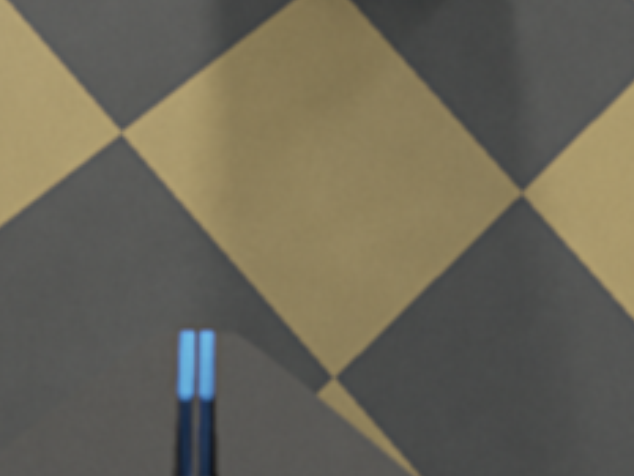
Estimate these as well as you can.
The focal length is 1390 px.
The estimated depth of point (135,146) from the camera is 10.0 inches.
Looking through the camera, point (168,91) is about 10.3 inches away.
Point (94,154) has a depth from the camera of 9.9 inches.
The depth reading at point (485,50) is 11.6 inches.
